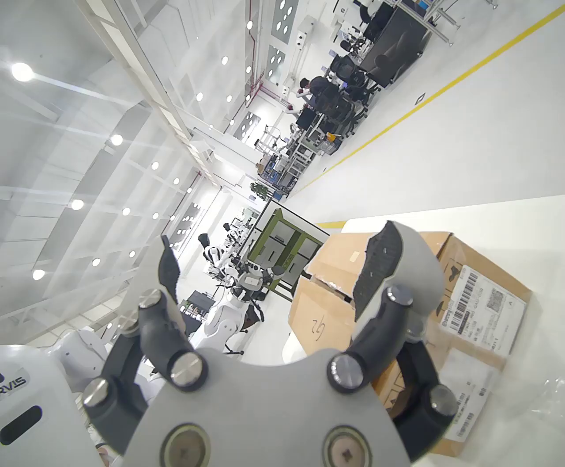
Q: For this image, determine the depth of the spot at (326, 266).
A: approximately 45 centimeters
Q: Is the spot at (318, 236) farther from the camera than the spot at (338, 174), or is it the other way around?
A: the spot at (338, 174)
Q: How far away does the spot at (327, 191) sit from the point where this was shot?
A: approximately 365 centimeters
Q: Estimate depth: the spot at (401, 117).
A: approximately 250 centimeters
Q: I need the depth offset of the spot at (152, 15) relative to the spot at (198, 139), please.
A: approximately -281 centimeters
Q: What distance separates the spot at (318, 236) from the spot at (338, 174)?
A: approximately 189 centimeters
